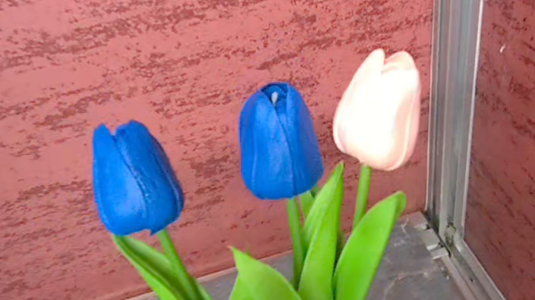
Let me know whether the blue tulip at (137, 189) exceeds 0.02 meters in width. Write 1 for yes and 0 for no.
1

